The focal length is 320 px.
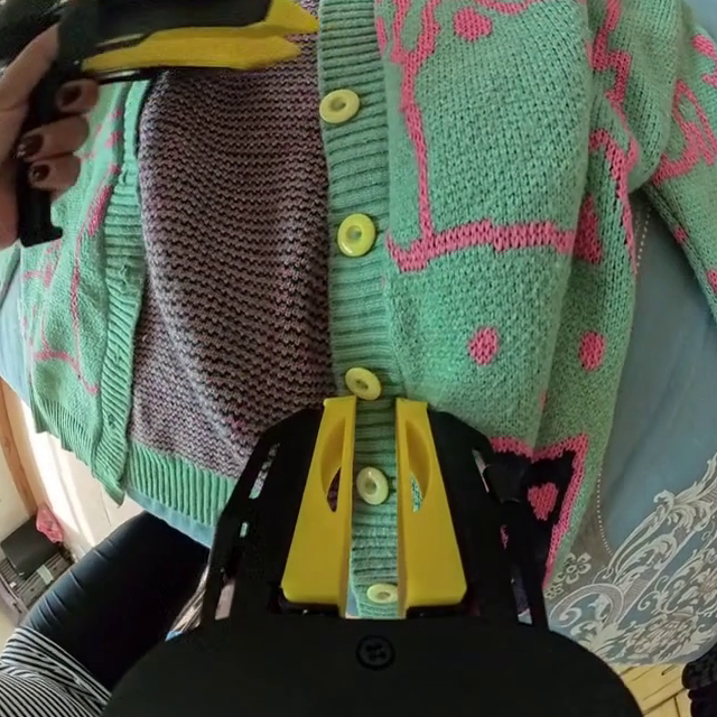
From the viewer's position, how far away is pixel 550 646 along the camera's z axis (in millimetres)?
34

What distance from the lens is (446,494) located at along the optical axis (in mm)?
75

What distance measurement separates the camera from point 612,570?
0.530ft

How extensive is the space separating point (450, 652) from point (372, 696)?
15 millimetres

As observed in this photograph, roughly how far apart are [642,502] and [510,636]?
0.701ft

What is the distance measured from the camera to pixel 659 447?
14.2 cm

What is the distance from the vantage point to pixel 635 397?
0.143 meters

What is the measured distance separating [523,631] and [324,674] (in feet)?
0.121

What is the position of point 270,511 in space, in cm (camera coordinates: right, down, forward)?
(-2.3, 3.8, 7.1)

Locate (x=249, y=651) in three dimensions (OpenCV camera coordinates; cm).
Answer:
(-2.0, 4.8, 3.6)

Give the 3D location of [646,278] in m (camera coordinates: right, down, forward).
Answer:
(0.159, -0.053, 0.130)

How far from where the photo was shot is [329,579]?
5.6cm

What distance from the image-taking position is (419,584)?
0.054 m

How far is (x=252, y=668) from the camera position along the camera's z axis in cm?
3.4

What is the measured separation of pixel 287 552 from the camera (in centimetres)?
6.1
